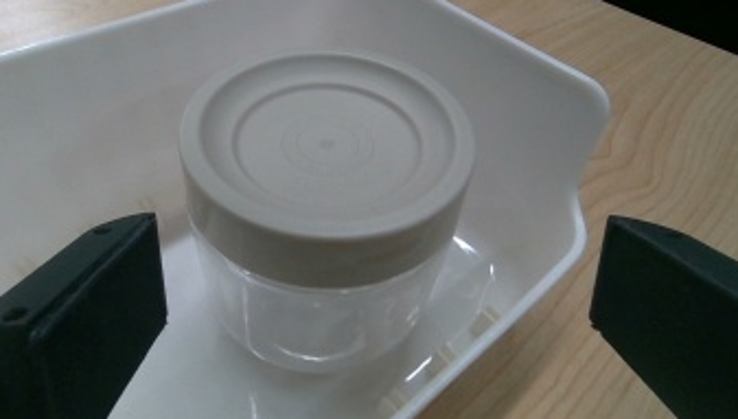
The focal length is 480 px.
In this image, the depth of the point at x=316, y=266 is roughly 10.8 centimetres.
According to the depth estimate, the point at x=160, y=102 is 17.3 centimetres from the camera.
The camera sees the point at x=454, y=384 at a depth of 17.8 centimetres.
